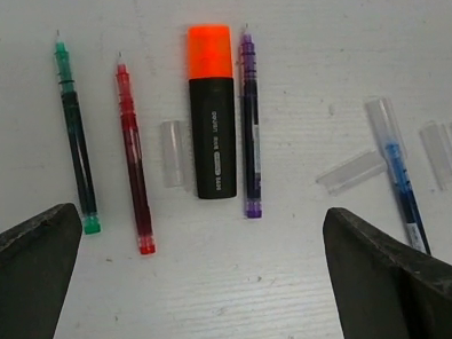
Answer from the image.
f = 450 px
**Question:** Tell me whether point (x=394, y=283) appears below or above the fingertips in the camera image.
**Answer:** below

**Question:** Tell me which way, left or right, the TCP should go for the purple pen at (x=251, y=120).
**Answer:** right

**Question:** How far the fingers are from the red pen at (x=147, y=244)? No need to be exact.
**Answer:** 13 cm

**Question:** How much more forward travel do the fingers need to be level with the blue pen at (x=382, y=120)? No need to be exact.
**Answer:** 13 cm

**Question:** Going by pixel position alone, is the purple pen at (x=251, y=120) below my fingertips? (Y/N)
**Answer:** N

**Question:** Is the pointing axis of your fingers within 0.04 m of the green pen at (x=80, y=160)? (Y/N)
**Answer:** N

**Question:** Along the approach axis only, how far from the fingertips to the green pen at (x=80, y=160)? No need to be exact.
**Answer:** 9 cm

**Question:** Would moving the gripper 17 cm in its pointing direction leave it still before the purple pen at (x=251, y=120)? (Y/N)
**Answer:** N

